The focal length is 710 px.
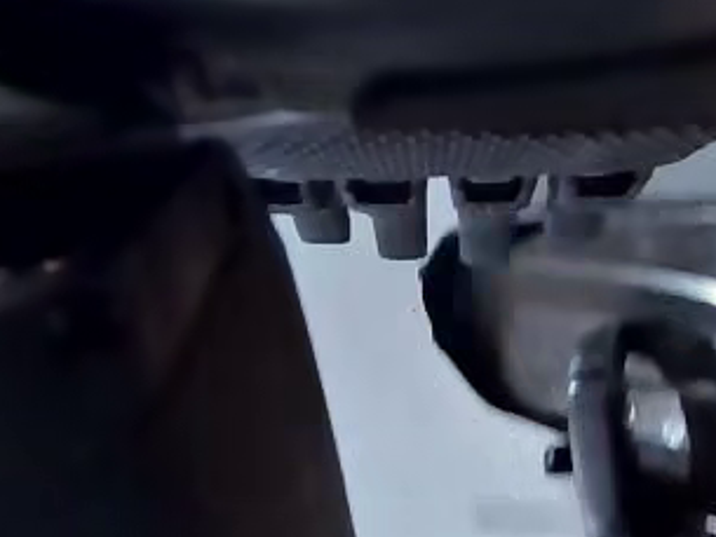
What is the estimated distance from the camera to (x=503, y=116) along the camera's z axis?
6.8 cm

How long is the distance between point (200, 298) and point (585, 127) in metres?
0.041

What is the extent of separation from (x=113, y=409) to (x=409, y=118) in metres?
0.038

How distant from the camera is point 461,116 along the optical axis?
68mm

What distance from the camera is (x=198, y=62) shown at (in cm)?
5.9

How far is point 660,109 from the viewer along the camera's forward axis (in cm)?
6.7

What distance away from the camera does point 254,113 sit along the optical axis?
66 millimetres

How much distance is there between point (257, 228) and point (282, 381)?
0.014 metres

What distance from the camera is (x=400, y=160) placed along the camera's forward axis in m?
0.084

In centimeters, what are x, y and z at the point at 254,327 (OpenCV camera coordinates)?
(-0.9, 0.5, 6.0)

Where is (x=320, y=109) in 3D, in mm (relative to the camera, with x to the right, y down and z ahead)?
(-3, -14, 66)

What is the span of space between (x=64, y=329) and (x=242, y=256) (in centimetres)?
1.8

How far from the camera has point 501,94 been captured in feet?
0.216

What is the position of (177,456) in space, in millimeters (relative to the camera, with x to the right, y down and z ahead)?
(-13, 14, 52)

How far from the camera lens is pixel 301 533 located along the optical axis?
6.3 centimetres

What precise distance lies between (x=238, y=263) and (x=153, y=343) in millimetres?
12

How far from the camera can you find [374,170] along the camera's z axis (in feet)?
0.292
